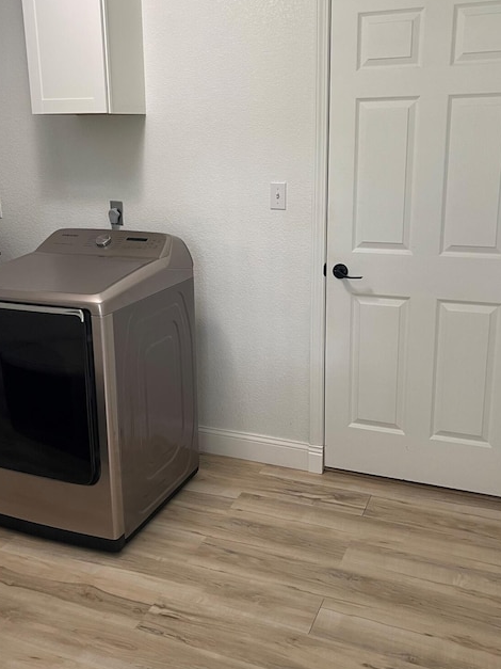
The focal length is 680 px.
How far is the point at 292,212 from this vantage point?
278 cm

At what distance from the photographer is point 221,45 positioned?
2.71 meters

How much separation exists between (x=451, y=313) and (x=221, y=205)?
1.05m

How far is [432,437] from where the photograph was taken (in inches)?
111

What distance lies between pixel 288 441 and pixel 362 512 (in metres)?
0.49

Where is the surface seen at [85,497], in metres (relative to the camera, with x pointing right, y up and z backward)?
(-0.58, -0.57, -2.41)

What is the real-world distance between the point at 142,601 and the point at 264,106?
189 cm

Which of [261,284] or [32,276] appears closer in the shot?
[32,276]

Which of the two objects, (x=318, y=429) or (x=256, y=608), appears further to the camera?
(x=318, y=429)

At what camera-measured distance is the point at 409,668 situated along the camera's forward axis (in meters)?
1.97

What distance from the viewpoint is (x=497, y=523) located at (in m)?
2.64

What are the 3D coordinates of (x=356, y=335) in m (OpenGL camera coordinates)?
(0.44, 0.00, -2.83)

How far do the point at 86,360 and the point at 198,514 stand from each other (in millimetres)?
855

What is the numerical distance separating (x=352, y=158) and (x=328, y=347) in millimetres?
789

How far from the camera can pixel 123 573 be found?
7.79 ft

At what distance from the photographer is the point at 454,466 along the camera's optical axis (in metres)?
2.81

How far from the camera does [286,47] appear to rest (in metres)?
2.61

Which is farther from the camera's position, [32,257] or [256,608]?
[32,257]

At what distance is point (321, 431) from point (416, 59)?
1561 millimetres

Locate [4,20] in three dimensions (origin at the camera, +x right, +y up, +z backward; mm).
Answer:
(-1145, 1460, -3060)

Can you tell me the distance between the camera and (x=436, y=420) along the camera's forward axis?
2.79 m
